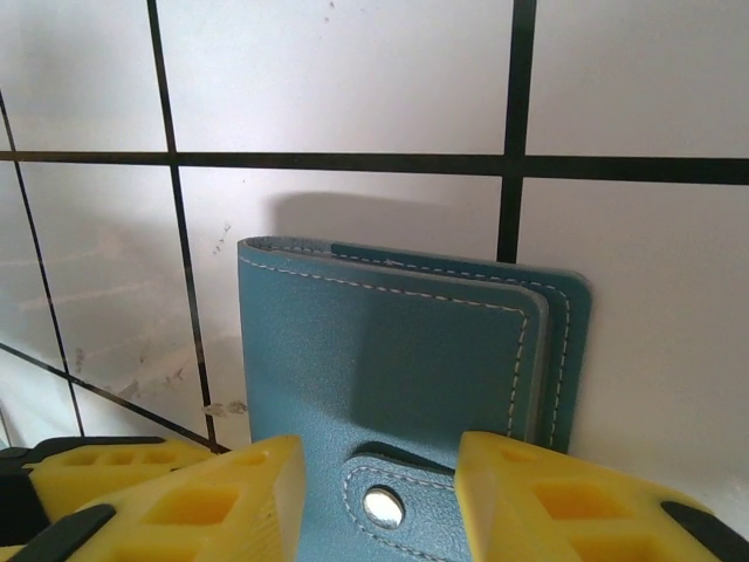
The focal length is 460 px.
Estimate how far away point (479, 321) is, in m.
0.081
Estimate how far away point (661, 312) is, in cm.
8.0
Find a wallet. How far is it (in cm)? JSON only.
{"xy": [383, 351], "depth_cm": 9.2}
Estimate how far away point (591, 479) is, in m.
0.069
